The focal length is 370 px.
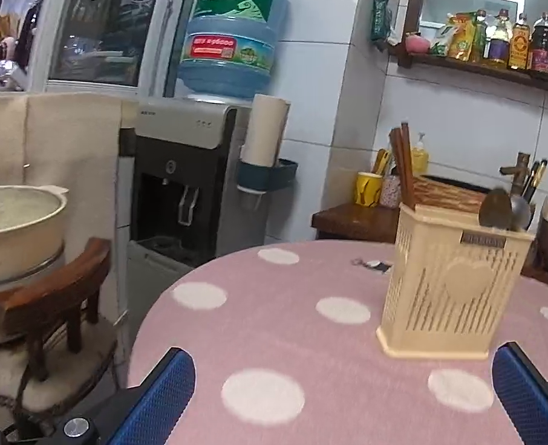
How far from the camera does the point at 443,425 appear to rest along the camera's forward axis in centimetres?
25.7

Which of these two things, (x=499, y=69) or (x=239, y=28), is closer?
(x=239, y=28)

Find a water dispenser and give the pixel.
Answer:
(186, 188)

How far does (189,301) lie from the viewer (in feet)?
1.45

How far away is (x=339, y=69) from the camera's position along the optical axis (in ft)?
3.15

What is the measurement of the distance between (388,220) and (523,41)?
0.79 m

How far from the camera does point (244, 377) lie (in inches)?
12.36

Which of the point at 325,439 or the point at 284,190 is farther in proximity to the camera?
the point at 284,190

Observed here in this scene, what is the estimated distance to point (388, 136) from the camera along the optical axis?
1.30 meters

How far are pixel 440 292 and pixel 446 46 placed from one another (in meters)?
1.07

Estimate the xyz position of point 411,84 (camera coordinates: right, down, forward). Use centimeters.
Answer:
(48.4, -51.5, 123.3)

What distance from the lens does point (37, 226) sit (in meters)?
0.43

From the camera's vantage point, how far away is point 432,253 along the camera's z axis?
0.33 m

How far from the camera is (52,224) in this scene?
471 mm

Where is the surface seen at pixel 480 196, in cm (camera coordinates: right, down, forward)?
(49.2, -6.8, 79.4)

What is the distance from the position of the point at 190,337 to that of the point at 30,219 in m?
0.41

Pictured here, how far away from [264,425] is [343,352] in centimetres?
14.1

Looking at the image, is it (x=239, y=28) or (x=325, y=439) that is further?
(x=239, y=28)

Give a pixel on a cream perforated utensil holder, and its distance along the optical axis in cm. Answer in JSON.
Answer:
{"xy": [455, 288], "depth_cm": 33.6}
